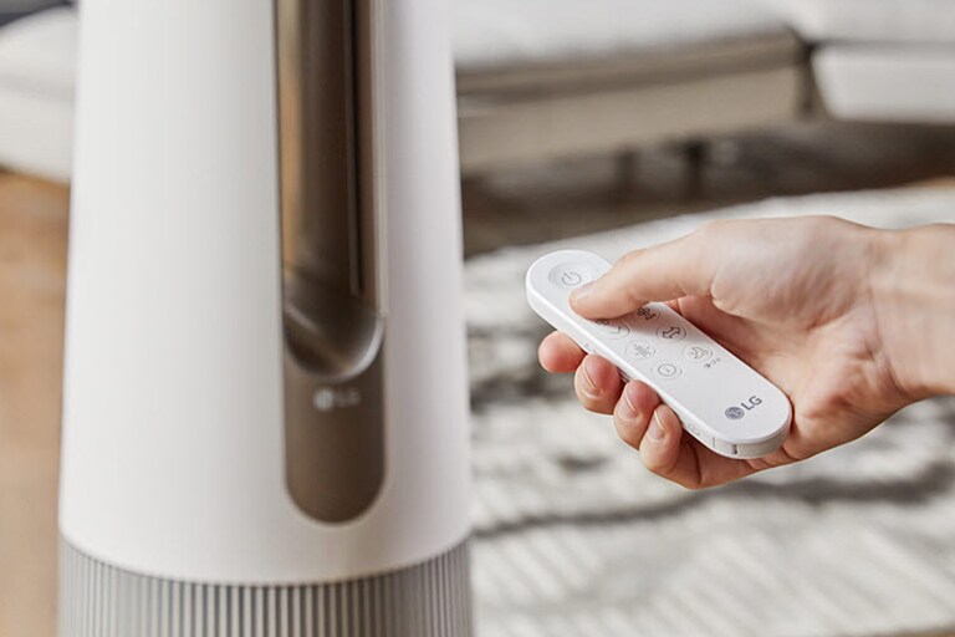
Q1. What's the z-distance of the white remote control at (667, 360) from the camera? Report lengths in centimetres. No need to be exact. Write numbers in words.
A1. Ninety-one centimetres.

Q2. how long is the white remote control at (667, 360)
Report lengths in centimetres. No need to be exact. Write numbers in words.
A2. Twelve centimetres.

